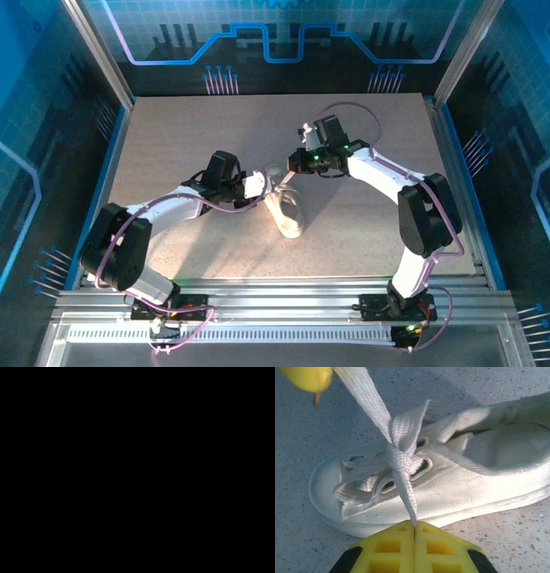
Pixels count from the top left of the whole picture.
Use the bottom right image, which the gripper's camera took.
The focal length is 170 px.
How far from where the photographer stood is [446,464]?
0.10m

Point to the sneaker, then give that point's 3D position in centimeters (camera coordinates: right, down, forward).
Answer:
(481, 474), at (4.1, 0.3, 9.8)

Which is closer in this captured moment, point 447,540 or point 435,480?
point 447,540

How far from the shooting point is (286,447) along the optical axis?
10.54 inches

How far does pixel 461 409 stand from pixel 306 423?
9.73 inches

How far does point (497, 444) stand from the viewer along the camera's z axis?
0.15 m

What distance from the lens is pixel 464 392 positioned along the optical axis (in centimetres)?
21.7

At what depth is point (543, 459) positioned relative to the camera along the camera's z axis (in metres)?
0.10

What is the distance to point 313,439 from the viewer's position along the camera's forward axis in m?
0.26

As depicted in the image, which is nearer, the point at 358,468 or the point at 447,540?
the point at 447,540

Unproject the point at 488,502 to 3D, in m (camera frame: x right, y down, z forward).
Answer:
(0.054, 0.023, 0.119)

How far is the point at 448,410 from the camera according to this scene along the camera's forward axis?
214 mm

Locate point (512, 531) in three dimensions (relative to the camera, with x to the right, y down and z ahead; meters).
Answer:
(0.092, 0.056, 0.152)

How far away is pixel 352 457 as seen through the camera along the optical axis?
15.9 cm

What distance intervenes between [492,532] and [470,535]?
0.02 meters

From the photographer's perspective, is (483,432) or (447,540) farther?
(483,432)

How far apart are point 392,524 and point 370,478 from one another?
43 millimetres

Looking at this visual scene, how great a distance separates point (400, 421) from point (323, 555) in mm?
184
